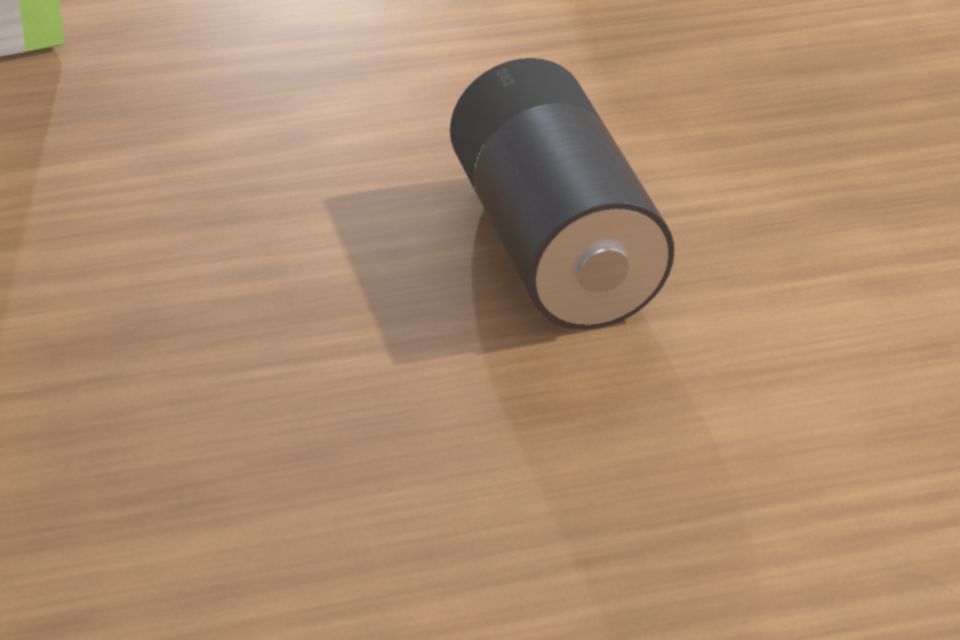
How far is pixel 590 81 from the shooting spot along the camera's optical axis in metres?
0.60

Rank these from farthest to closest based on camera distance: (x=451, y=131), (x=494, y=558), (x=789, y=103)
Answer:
(x=789, y=103)
(x=451, y=131)
(x=494, y=558)

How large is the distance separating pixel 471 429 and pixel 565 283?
40mm

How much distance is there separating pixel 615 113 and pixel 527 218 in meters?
0.09

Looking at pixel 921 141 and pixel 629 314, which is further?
pixel 921 141

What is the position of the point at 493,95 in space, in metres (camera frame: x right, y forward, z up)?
(0.003, 0.539, 0.050)

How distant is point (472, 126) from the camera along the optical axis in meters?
0.54

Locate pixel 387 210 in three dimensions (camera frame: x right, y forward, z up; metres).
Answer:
(-0.021, 0.556, 0.025)

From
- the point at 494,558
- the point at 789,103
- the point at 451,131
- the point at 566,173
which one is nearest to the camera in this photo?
the point at 494,558

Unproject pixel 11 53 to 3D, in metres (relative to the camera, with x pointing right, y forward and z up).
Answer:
(-0.119, 0.607, 0.068)

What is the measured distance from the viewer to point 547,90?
0.54 m

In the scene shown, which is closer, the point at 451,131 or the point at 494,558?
the point at 494,558

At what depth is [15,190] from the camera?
56.3 centimetres

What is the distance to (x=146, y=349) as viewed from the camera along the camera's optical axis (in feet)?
1.69

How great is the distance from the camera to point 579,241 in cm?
50.4

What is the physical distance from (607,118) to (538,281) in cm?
9.2

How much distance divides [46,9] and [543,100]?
145 millimetres

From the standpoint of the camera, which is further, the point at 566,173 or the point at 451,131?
the point at 451,131

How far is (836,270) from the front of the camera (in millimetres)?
538

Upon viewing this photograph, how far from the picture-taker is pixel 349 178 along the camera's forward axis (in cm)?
56.7

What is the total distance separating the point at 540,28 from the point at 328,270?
0.12 metres

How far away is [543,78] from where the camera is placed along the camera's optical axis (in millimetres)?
540

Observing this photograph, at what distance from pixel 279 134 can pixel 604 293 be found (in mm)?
108
